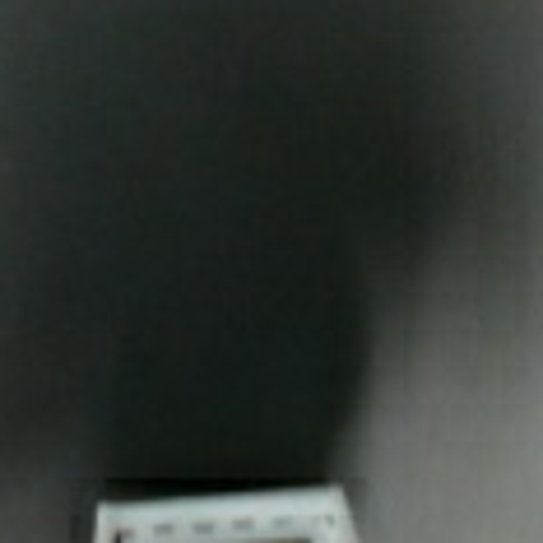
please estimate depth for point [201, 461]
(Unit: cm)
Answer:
9.4 centimetres
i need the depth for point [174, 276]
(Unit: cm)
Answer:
8.9 centimetres
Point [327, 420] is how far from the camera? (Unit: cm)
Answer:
9.6 centimetres
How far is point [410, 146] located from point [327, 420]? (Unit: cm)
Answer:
2.2 centimetres
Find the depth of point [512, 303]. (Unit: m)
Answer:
0.098 metres
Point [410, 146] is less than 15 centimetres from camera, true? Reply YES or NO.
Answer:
YES
